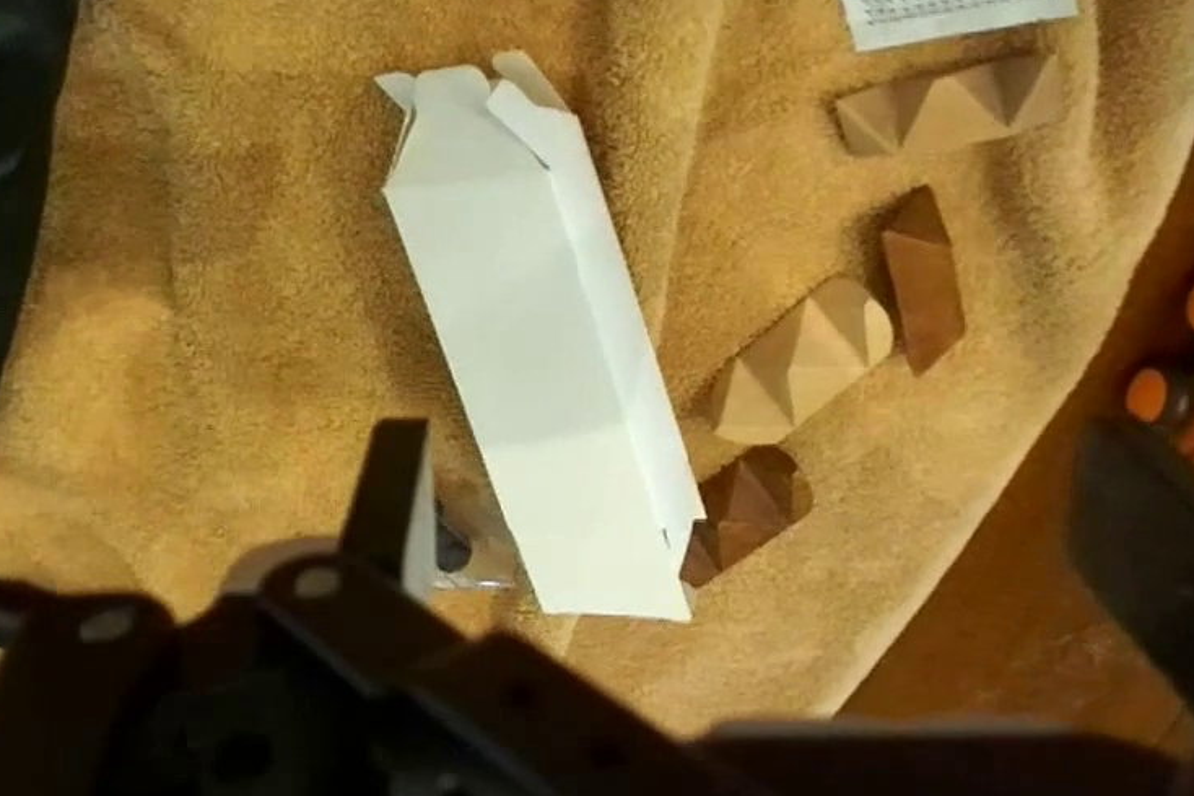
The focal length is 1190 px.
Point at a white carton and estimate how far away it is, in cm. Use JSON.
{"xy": [550, 357], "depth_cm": 34.7}
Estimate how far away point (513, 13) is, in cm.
34.2
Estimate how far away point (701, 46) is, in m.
0.336
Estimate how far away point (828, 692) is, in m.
0.531
